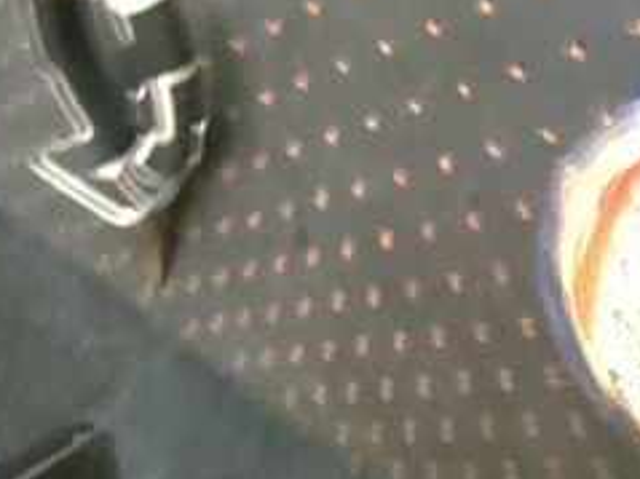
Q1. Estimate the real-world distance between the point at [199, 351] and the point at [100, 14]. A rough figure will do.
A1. Best guess: 17 centimetres.

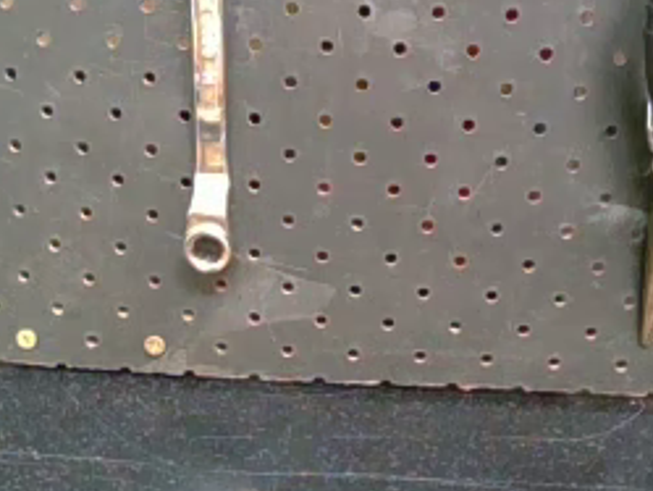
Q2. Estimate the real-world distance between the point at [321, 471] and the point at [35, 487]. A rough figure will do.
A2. Best guess: 10 centimetres.

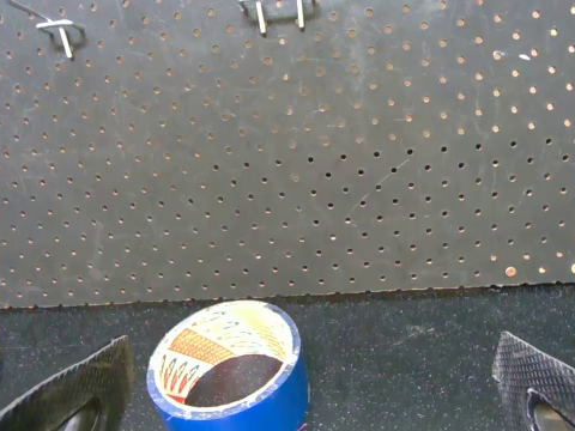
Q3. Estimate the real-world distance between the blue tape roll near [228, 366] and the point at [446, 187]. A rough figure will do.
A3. Best guess: 21 centimetres.

